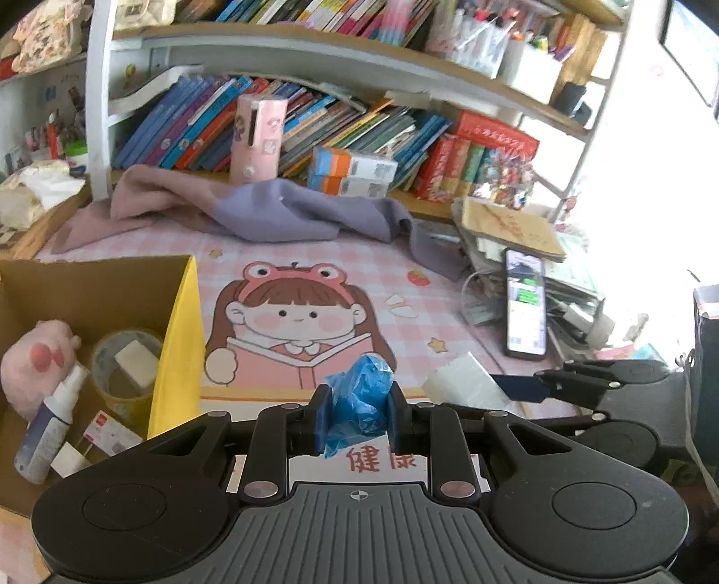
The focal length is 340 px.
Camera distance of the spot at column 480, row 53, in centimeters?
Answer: 39.4 cm
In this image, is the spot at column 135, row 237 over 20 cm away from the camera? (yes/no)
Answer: yes
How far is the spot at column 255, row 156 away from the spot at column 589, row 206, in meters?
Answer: 1.105 m
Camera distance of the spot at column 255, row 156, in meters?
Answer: 0.475 m
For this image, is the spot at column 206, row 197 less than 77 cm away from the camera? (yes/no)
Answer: yes
